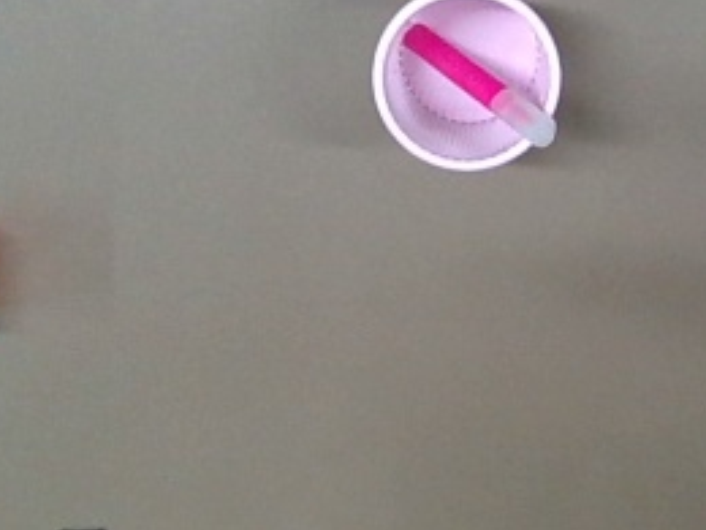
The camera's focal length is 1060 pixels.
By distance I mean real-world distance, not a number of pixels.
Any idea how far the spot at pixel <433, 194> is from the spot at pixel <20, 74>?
about 24.6 cm

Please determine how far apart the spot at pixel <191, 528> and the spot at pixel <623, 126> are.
about 37.4 cm

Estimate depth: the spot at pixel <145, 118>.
about 62.3 cm

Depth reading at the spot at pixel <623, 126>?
about 59.1 cm

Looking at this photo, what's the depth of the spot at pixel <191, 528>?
about 70.3 cm

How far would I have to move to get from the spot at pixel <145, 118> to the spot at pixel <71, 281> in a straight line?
about 11.2 cm

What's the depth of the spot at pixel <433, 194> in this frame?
about 61.7 cm

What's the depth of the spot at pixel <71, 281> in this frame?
about 66.0 cm

